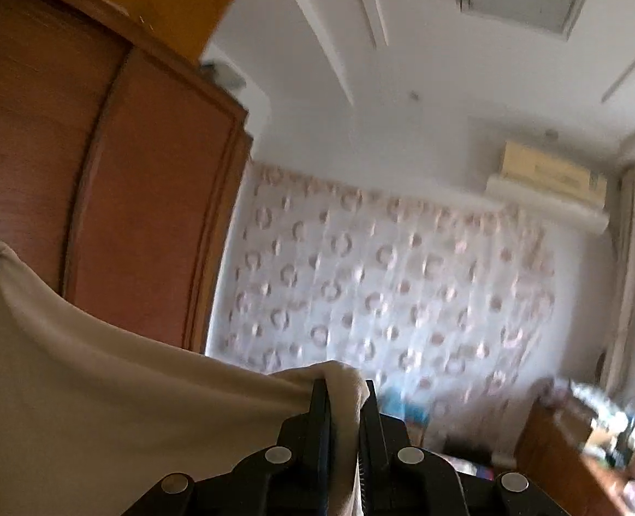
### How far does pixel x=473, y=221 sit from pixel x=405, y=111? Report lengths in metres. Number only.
0.878

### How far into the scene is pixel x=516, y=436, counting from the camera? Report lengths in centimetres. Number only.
166.1

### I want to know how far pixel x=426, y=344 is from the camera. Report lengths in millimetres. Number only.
2034

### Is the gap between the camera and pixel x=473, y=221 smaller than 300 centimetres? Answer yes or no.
yes

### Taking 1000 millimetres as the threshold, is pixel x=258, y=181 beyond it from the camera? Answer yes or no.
yes

